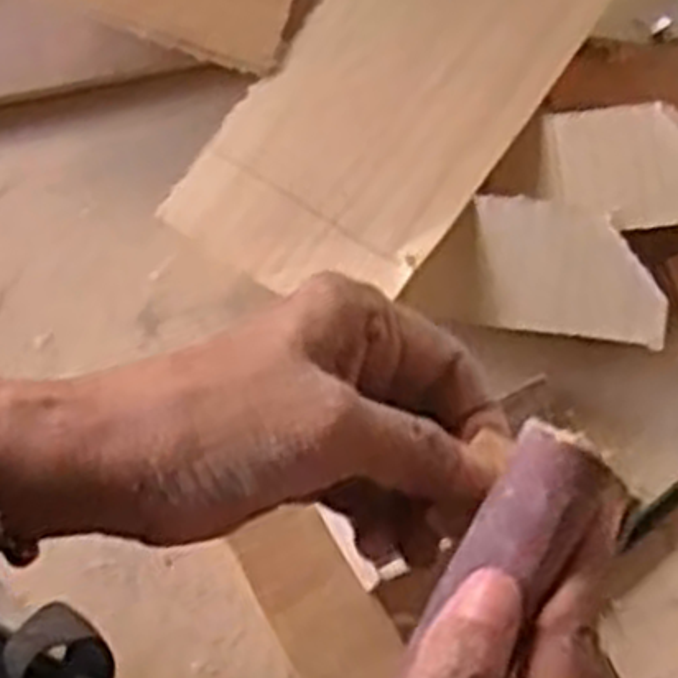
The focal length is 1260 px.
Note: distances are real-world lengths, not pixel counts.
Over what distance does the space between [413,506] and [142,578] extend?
163mm

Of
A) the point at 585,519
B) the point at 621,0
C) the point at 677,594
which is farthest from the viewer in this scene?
the point at 621,0

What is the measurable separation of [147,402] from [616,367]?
0.25 metres

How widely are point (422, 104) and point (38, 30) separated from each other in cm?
15.9

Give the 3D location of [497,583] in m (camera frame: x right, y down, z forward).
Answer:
(0.038, 0.058, 0.307)

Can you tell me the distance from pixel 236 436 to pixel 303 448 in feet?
0.05

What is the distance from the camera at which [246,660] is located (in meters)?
0.47

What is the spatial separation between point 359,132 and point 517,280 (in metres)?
0.09

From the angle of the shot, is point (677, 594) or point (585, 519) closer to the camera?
point (585, 519)

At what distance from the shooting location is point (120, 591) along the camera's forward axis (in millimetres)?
468

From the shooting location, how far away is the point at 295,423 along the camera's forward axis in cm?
30.4

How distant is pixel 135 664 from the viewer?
1.509 feet

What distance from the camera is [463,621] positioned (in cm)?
30.1

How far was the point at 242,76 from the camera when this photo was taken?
1.672 feet

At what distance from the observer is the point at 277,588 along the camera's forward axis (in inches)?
18.06

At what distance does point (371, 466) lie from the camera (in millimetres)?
320

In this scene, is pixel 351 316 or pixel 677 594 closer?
pixel 351 316

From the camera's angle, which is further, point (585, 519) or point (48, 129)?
point (48, 129)

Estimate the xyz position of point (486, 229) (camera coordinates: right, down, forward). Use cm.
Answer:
(5.8, -4.3, 49.3)

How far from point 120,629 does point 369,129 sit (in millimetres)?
213

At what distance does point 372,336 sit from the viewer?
1.109 ft

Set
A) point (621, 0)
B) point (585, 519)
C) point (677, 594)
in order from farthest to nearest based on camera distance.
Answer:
point (621, 0) > point (677, 594) > point (585, 519)

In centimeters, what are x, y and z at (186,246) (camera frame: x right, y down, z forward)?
(-6.0, -3.7, 49.5)
